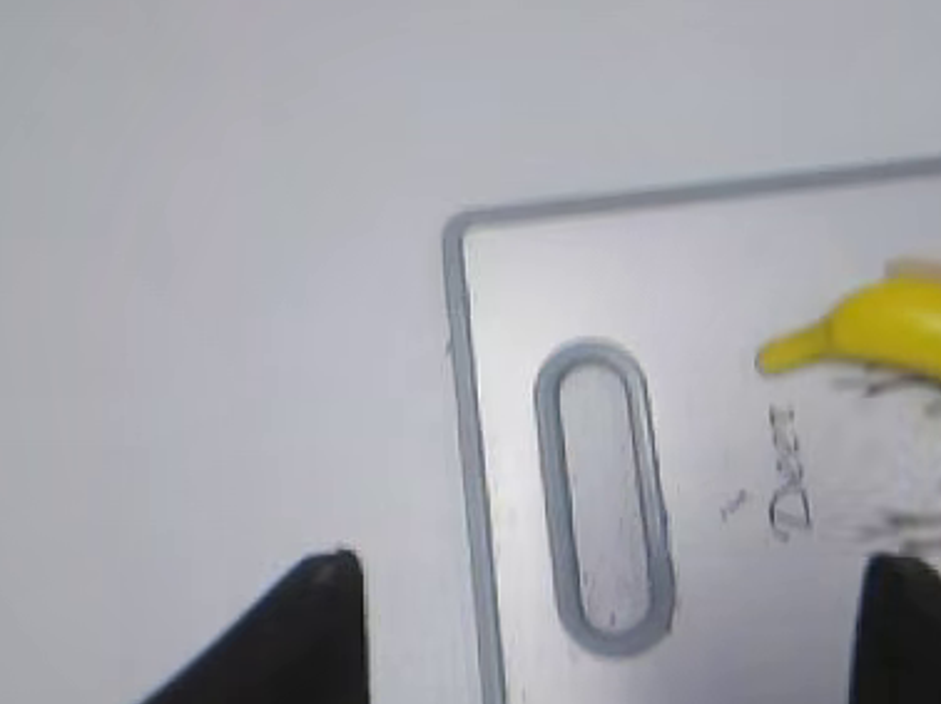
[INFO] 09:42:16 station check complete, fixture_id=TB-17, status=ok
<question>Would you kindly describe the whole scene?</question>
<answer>A white board with a grey border and a grey-rimmed slot lies on a plain, pale surface. A yellow object, which looks like a banana, rests on the board at the right, near some dark marks and handwriting. Two black gripper fingers reach in from the bottom of the view.</answer>
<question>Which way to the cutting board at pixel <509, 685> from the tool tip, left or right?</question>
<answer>left</answer>
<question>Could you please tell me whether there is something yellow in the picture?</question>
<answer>Yes, there is.</answer>
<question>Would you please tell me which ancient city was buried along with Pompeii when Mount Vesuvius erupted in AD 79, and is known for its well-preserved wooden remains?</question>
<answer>Herculaneum</answer>
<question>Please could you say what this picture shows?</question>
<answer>It shows a gripper's view of a white, grey-edged cutting board on a pale surface, with a yellow banana-like object partly in view.</answer>
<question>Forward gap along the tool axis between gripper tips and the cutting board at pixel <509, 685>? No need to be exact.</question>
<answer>25 cm</answer>
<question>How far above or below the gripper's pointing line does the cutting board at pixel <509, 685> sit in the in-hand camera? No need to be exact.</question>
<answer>down 19 cm</answer>
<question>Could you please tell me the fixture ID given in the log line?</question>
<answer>TB-17</answer>
